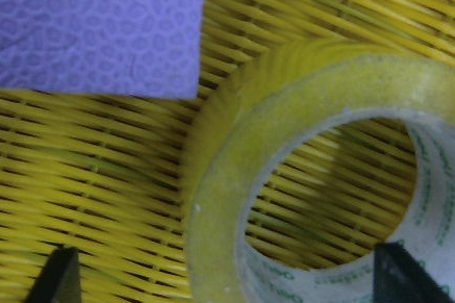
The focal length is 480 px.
Is the tape at pixel x=300, y=91 on the gripper's right or left side?
right

In the gripper frame, how far must I translate up or down so I'm aligned with the tape at pixel x=300, y=91 (mm)?
58 mm up

What's the depth to the tape at pixel x=300, y=91 (mm)?
134 mm

